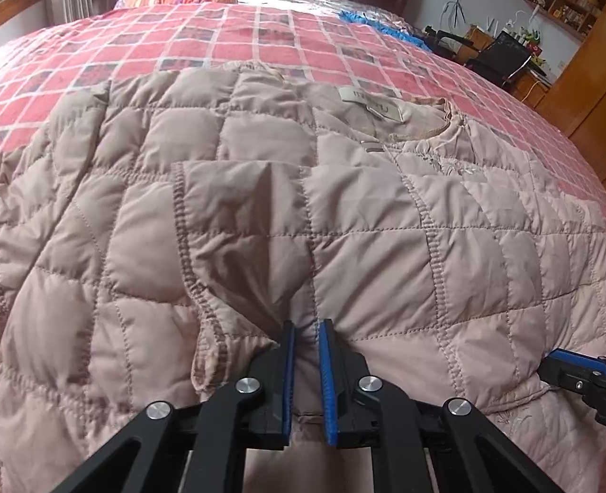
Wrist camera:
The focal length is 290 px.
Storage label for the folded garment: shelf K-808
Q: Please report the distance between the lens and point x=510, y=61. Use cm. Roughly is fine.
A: ~140 cm
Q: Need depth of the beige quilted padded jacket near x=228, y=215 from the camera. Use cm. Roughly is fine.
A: ~13 cm
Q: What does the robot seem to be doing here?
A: It seems to be handling or folding a quilted garment laid out on a bed.
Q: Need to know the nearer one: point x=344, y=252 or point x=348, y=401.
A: point x=348, y=401
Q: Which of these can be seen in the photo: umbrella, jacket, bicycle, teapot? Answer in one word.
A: Jacket
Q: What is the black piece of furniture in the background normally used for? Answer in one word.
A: Sitting
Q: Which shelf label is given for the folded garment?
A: The folded garment should go on shelf K-808.
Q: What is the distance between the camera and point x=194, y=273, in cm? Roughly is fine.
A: ~11 cm
